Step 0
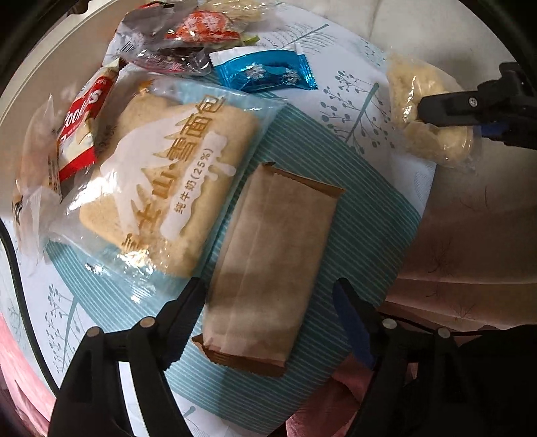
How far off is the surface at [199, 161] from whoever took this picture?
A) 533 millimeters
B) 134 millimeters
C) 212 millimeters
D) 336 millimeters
B
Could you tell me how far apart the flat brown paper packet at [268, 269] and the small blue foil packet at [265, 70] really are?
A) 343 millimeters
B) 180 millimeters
B
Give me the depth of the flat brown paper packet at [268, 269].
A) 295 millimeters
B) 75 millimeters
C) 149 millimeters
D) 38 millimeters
C
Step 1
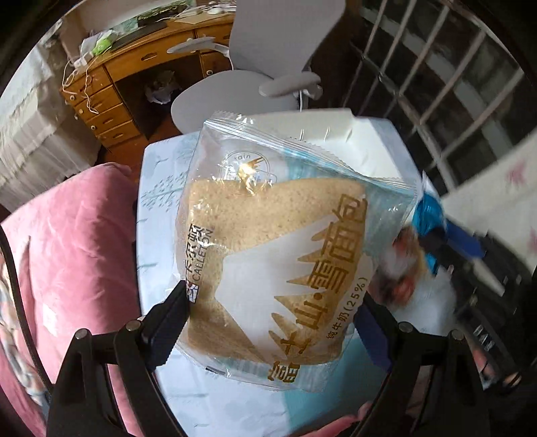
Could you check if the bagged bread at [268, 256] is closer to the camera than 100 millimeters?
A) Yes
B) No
A
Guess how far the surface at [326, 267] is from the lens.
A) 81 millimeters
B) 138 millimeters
A
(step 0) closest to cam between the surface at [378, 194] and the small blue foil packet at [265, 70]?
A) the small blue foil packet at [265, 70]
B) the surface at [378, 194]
A
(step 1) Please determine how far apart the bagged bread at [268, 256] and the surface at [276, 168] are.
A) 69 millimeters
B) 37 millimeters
B
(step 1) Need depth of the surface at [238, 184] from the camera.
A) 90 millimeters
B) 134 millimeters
A
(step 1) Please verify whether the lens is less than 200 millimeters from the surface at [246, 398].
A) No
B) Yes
A
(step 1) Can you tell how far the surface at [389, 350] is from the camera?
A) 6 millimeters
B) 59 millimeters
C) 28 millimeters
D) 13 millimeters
B
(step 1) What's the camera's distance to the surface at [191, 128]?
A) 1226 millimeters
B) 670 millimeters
B
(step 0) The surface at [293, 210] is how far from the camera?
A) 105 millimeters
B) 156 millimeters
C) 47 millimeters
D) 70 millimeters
B
